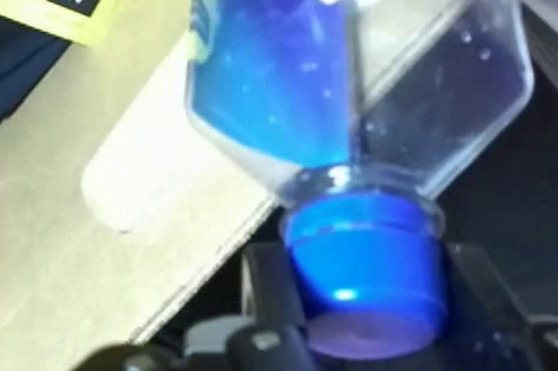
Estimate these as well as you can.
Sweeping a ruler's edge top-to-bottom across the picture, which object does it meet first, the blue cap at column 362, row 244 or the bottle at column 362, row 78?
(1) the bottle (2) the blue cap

1

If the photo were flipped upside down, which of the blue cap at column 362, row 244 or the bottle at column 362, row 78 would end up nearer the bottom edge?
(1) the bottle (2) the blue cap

1

